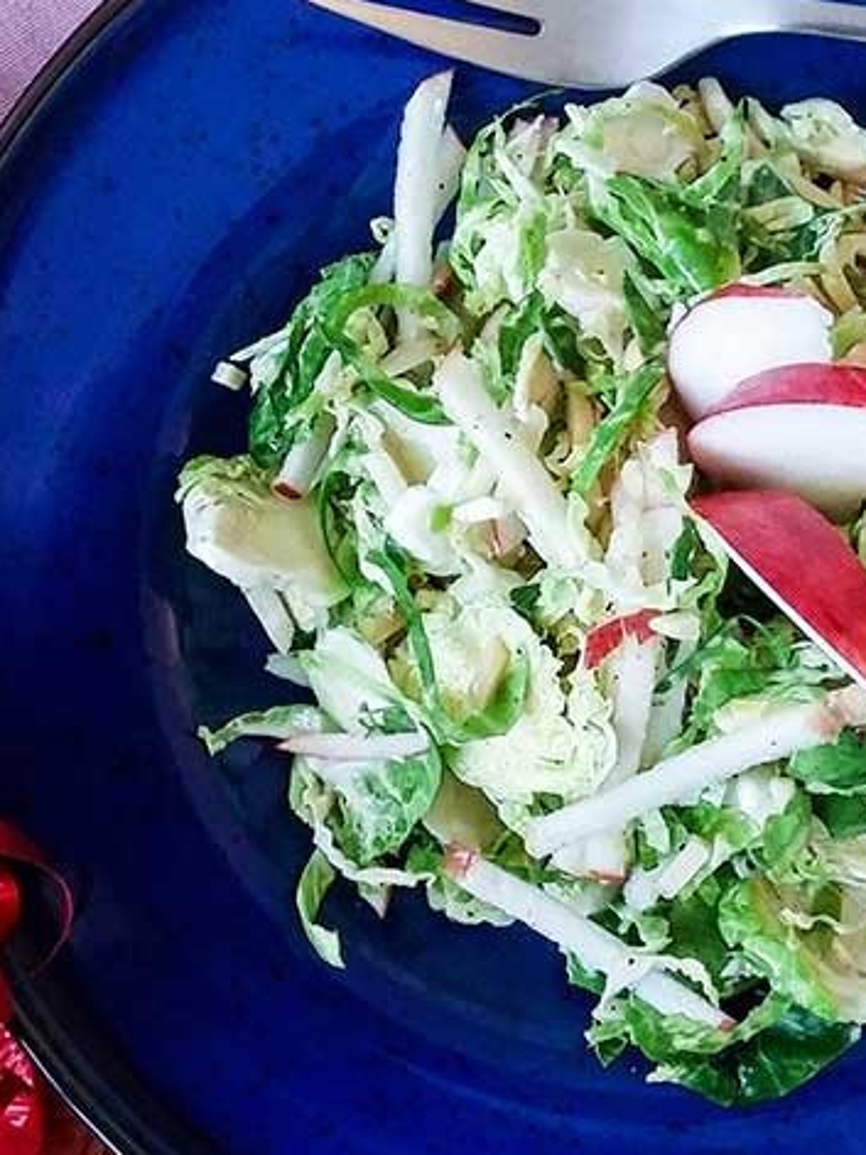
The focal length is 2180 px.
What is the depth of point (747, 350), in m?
0.28
